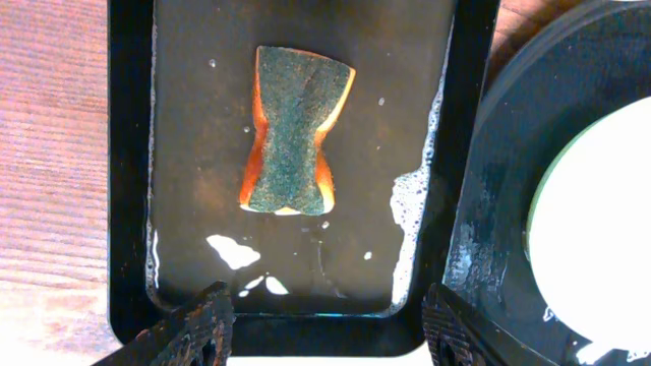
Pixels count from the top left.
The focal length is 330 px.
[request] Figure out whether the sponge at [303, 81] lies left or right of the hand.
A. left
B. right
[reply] A
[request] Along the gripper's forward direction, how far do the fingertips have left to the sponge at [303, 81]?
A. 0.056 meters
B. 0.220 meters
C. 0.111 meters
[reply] C
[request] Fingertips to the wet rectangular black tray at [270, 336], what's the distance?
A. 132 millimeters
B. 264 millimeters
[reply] A
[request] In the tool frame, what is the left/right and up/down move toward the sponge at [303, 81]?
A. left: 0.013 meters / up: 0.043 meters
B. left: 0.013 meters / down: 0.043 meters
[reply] A
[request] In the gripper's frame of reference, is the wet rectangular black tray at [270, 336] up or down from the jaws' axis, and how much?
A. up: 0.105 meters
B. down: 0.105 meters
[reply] B
